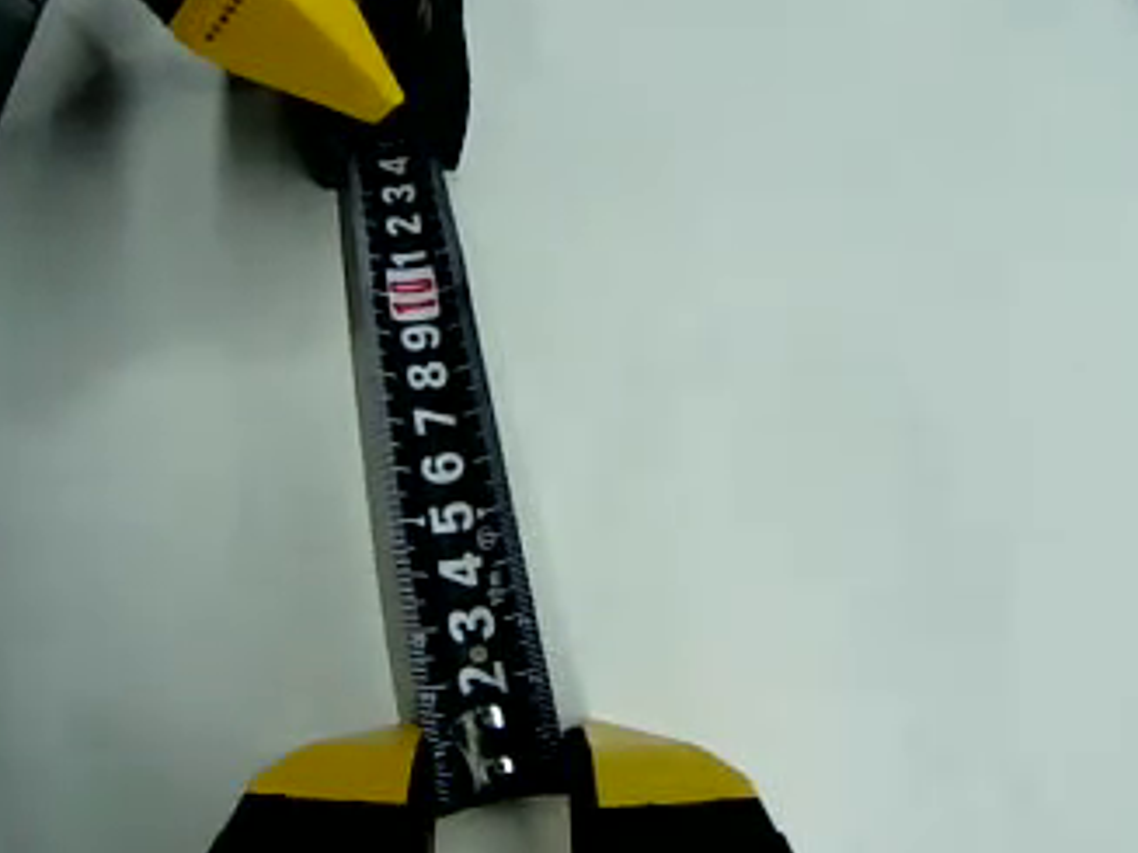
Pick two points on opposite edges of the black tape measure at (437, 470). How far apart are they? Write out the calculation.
Actual size ≈ 2.4 cm
Opposite edges: (373, 483), (499, 458)
Apparent size = sqrt((499 - 373)^2 + (483 - 458)^2) = 128 px
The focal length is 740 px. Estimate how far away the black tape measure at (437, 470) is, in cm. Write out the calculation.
Distance = focal length * actual size / apparent size = 740 * 2.4 / 128 = 13.9 cm
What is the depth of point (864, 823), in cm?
11.4
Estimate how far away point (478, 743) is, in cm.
11.1
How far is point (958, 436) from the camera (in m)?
0.150
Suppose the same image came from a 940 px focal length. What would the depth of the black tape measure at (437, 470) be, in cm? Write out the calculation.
Distance = focal length * actual size / apparent size = 940 * 2.4 / 128 = 17.6 cm
